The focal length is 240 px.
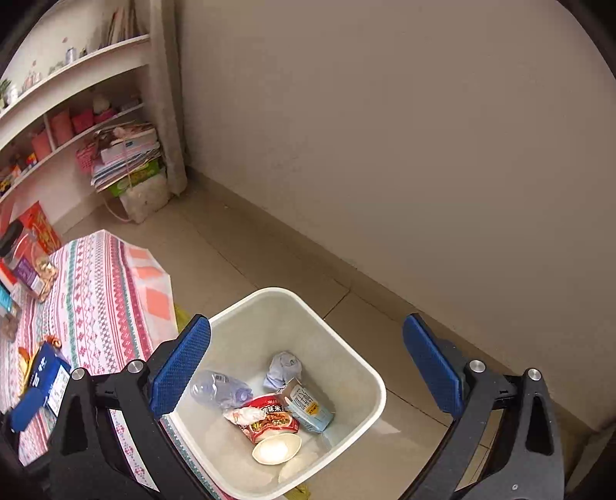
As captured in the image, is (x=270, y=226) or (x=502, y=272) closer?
(x=502, y=272)

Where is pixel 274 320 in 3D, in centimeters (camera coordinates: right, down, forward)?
(-5.0, 10.4, 34.5)

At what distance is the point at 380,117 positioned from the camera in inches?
13.39

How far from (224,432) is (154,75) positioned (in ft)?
3.51

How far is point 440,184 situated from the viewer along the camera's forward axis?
331 mm

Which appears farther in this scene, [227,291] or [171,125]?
[171,125]

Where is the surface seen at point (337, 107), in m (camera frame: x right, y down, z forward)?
(0.055, -0.267, 0.381)

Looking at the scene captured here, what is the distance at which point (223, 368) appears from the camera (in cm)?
33.1

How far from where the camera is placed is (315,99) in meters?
0.40

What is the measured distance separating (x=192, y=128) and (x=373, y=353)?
39.15 inches

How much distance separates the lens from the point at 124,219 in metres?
0.81

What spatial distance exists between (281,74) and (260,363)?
600 mm

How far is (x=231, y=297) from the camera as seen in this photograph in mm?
602

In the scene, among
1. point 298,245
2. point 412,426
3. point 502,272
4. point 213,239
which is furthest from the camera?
point 213,239

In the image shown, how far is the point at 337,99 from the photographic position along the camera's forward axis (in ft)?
1.22

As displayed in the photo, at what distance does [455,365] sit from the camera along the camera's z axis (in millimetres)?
64

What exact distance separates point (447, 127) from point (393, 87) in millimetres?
105

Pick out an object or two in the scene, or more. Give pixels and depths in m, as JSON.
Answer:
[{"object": "white trash bin", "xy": [369, 369], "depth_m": 0.237}, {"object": "plastic bottle", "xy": [219, 390], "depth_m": 0.291}, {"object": "red snack wrapper", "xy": [271, 419], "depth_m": 0.348}, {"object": "paper cup", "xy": [275, 448], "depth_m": 0.282}, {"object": "bare wall", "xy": [385, 154], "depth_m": 0.373}, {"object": "small carton", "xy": [308, 407], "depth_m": 0.371}]
